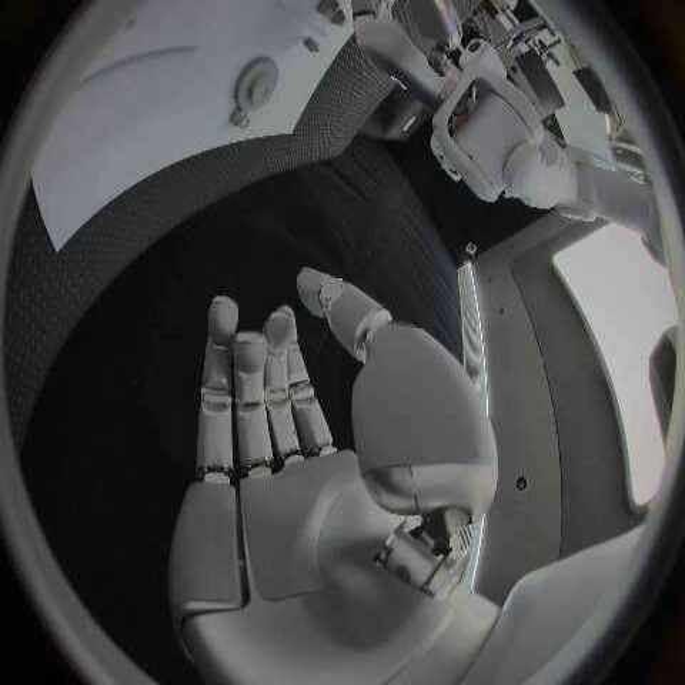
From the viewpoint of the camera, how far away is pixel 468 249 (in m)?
2.646

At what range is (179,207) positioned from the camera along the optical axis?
194 millimetres

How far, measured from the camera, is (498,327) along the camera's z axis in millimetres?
1649

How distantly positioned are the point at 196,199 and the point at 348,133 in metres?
0.538

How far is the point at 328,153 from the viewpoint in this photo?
525 mm

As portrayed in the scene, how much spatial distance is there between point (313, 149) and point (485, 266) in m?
3.056

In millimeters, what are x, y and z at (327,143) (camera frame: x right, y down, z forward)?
(-29, -475, 455)

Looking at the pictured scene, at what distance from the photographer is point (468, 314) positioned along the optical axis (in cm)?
220.2

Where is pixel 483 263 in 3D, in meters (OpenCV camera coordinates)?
(2.307, -1.000, 2.426)

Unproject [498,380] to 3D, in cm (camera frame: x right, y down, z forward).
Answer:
(148.1, 28.1, 138.0)

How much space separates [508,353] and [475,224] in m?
1.963

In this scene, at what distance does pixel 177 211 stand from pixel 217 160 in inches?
3.30

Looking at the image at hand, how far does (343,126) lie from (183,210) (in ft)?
1.570

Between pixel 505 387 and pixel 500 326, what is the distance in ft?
2.128

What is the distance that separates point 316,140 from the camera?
39.0cm

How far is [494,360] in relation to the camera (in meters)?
1.520

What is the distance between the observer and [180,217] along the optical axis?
0.211 meters

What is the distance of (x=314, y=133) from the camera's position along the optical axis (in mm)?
356
